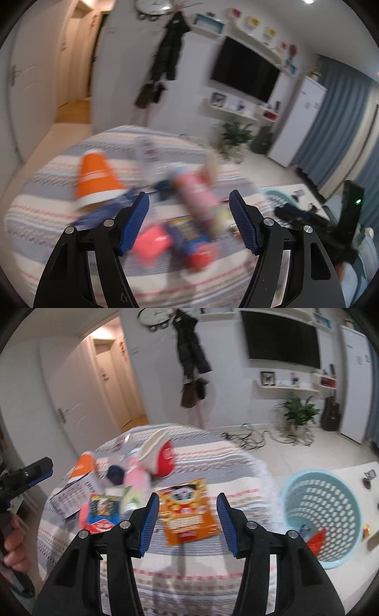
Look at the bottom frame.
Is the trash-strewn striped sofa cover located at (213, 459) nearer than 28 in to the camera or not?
Yes.
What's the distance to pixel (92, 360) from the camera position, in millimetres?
1547 mm.
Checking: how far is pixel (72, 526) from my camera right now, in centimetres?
20.8 cm.
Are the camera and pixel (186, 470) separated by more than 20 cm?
Yes.
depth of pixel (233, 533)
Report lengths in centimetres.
7.9 cm.
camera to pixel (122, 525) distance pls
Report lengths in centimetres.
7.3 cm.
